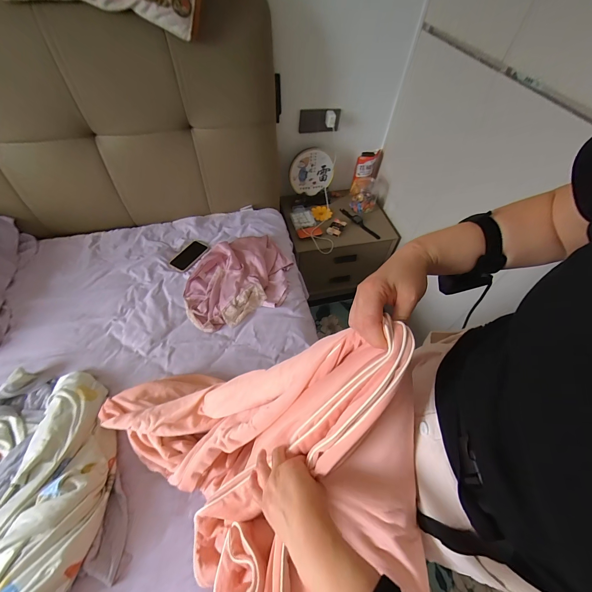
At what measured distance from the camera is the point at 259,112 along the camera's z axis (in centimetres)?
100.1

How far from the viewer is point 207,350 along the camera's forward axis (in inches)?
33.13

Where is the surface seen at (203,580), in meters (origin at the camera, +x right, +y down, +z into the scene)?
(-0.158, 0.488, 0.482)

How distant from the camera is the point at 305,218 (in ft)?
4.33

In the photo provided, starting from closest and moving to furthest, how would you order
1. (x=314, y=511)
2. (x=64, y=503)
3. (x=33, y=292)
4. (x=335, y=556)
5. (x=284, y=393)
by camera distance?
(x=335, y=556), (x=314, y=511), (x=284, y=393), (x=64, y=503), (x=33, y=292)

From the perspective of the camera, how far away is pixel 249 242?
1033mm

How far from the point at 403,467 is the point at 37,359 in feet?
3.20

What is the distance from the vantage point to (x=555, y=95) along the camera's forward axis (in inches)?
28.02

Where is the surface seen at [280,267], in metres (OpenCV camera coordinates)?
(-0.056, -0.100, 1.005)

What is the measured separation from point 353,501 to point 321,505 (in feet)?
0.33

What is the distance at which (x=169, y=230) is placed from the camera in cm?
109.6

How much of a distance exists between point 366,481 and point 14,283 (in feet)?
3.90

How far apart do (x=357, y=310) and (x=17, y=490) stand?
2.579ft

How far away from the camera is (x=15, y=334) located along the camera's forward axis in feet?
2.74

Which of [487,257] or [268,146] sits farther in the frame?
[268,146]

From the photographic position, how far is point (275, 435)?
0.48m

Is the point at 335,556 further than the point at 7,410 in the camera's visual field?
No

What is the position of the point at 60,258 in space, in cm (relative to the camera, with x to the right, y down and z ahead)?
(-83.2, -13.4, 99.5)

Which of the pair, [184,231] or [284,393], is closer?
[284,393]

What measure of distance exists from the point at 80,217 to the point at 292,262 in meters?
0.80

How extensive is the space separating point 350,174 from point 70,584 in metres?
1.67

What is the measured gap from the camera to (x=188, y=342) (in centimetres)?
85.0

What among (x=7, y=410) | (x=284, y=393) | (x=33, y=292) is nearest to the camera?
(x=284, y=393)
